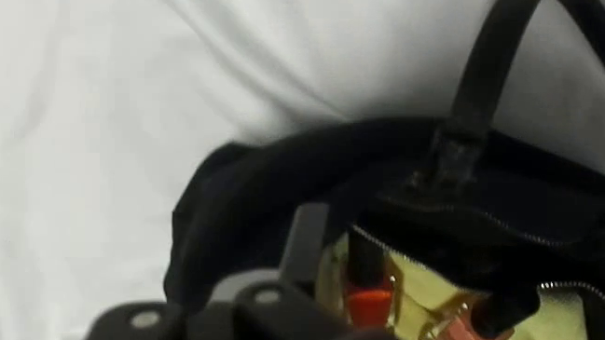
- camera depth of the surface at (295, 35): 13.9 inches
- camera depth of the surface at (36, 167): 17.5 inches
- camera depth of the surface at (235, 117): 15.2 inches
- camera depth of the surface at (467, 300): 13.6 inches
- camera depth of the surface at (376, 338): 3.9 inches
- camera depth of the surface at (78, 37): 15.3 inches
